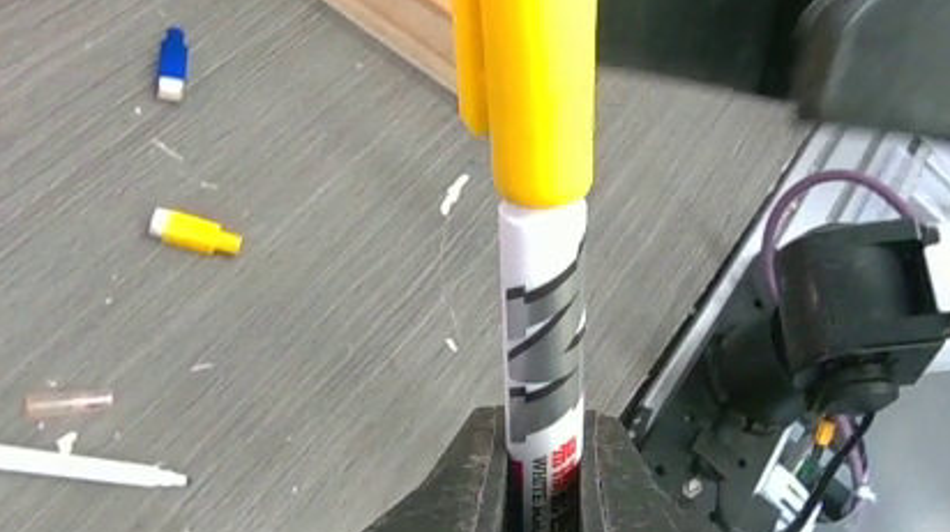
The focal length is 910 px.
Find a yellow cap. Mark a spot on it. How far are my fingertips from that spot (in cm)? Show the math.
Where the fingertips would meet: pixel (535, 431), depth ≈ 14.9 cm
Yellow cap: pixel (183, 231), depth ≈ 42.2 cm
Ahead = object depth - fingertip depth = 42.2 - 14.9 = 27.3 cm
Right of the fingertips ≈ -17.0 cm
Down from the fingertips ≈ -6.3 cm
Straight-line distance = √(ahead² + right² + down²) = √(27.3² + (-17.0)² + (-6.3)²) = 32.8 cm
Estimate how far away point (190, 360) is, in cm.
41.3
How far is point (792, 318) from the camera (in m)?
0.444
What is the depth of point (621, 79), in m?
0.605
